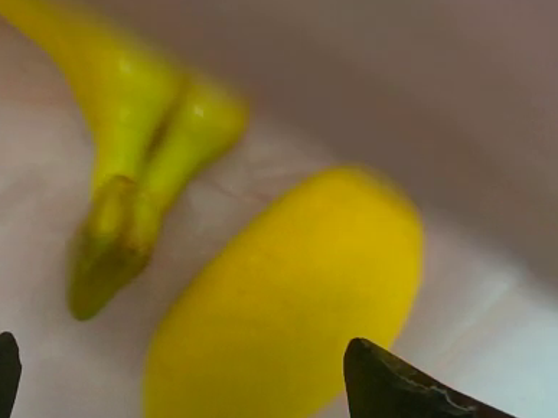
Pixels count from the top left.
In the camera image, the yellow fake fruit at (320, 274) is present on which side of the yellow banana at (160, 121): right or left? right
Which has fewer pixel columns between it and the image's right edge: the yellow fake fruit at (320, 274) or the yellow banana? the yellow fake fruit
